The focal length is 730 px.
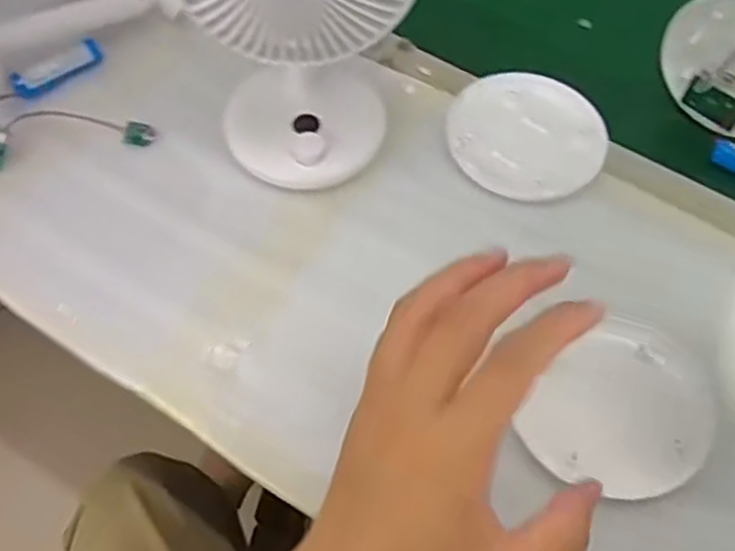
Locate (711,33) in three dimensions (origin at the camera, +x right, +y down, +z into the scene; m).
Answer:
(0.246, -0.172, 0.518)

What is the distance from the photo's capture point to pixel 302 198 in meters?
0.482

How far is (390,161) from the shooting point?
49.8 cm

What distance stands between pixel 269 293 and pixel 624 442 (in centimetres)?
22.7

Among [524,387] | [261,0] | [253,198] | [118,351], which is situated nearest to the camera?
[524,387]

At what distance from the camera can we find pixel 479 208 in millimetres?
495

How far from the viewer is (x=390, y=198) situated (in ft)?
1.602

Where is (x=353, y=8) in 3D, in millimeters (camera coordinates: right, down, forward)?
(-7, -141, 385)

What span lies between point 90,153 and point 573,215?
33.7 cm

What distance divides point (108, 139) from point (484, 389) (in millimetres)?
366

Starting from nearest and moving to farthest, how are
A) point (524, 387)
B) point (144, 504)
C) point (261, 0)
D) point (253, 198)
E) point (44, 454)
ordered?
point (524, 387) < point (261, 0) < point (253, 198) < point (144, 504) < point (44, 454)

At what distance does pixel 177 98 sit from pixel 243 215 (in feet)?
0.369

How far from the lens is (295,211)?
0.479m

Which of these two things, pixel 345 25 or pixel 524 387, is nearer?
pixel 524 387

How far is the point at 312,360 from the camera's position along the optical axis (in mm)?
446

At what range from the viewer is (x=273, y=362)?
0.441 meters

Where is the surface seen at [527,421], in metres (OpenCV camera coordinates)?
(0.091, 0.083, 0.413)

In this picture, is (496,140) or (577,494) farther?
(496,140)

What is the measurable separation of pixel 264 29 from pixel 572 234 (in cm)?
24.1

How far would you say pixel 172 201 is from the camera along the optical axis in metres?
0.496

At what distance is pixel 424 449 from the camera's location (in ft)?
0.846

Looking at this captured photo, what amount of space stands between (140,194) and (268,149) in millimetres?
93

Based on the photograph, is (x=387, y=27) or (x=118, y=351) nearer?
(x=387, y=27)
